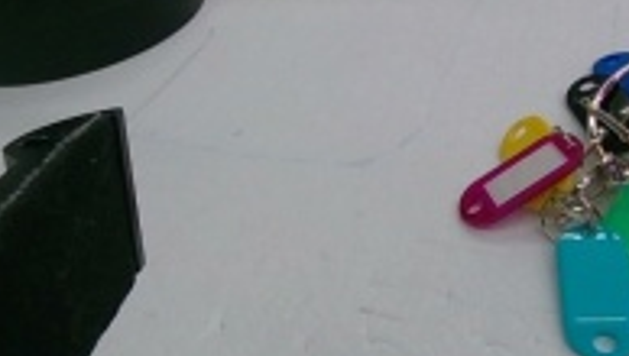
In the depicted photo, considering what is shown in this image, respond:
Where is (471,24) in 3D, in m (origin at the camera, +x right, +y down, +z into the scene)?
(0.080, -0.078, 0.347)

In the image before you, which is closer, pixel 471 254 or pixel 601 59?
pixel 471 254

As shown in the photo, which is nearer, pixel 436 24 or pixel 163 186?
pixel 163 186

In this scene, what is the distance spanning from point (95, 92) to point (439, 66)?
0.164 m

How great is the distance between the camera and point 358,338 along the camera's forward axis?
0.698 ft

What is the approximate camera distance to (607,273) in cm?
20.6

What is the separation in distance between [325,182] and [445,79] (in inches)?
3.25

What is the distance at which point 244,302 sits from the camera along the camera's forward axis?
23.1 cm

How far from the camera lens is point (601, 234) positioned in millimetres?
217

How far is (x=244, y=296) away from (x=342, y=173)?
0.211 feet

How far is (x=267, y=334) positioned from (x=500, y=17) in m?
0.211

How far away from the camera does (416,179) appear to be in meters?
0.263

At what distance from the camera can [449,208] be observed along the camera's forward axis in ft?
0.814

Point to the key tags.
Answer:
(614, 182)

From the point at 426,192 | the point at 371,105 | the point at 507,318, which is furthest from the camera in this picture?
the point at 371,105

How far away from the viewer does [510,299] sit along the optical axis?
8.41 inches

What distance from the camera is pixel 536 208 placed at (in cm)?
23.3

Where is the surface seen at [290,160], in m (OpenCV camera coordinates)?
(-0.009, -0.008, 0.284)
